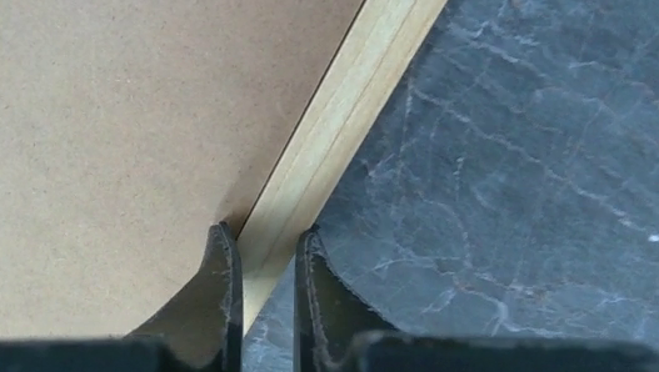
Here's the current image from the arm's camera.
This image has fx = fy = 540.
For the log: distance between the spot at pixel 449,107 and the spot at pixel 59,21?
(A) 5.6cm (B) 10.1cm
B
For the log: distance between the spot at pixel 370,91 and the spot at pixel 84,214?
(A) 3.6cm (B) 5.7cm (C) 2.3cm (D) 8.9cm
D
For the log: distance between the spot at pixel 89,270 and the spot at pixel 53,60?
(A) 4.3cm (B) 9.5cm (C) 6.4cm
C
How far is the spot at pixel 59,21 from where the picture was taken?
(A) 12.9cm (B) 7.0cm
A
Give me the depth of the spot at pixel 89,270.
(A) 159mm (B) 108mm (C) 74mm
A
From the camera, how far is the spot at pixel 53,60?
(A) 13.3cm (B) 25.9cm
A
